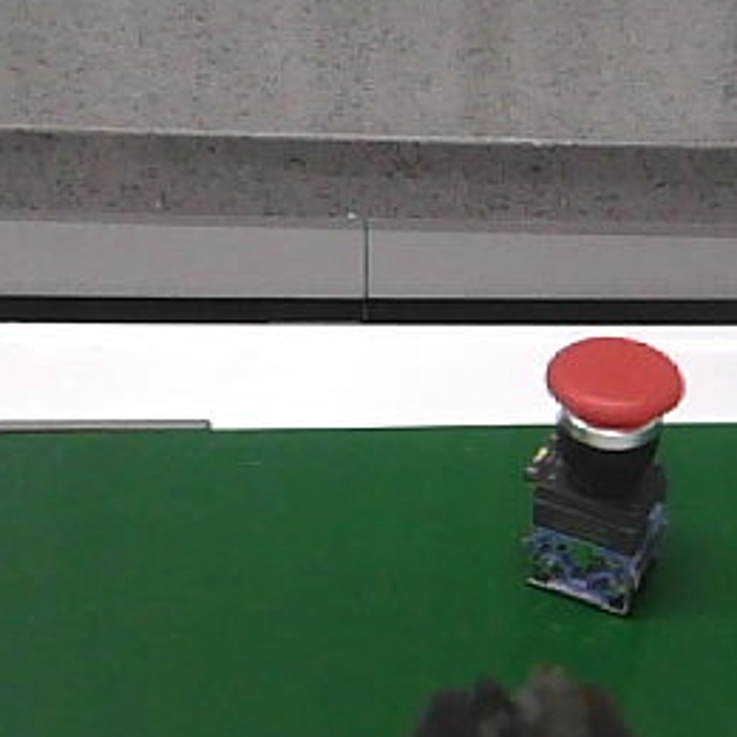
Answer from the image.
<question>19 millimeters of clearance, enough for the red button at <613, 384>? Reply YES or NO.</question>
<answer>NO</answer>
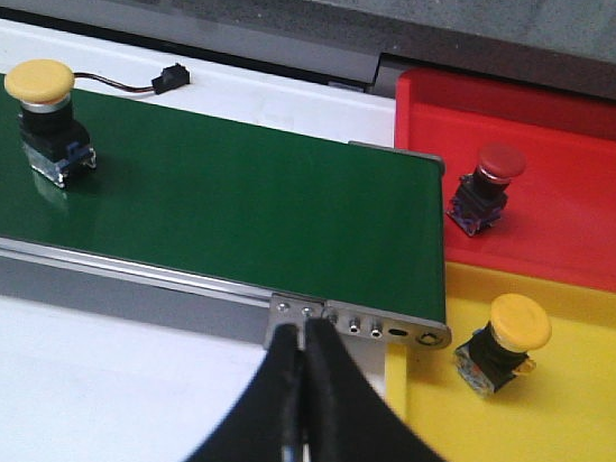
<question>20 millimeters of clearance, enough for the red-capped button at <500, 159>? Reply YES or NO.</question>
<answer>NO</answer>
